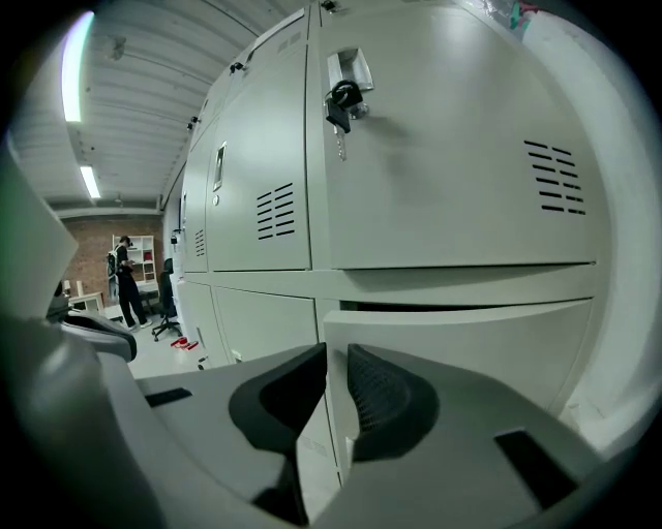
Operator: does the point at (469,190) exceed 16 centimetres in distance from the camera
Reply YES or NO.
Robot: NO
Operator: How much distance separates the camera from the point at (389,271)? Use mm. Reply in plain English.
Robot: The distance between the lens and the point at (389,271) is 131 millimetres.
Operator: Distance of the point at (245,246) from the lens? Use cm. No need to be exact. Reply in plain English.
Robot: The distance from the camera to the point at (245,246) is 22 centimetres.
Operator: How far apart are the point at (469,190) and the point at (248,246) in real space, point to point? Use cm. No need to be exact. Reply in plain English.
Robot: Measured in 3D, the distance from the point at (469,190) to the point at (248,246) is 26 centimetres.
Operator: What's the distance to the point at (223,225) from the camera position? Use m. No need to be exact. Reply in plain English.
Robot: From the viewpoint of this photo, the point at (223,225) is 0.25 metres away.
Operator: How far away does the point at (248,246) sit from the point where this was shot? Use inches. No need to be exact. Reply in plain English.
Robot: Measured from the camera, the point at (248,246) is 9 inches away.
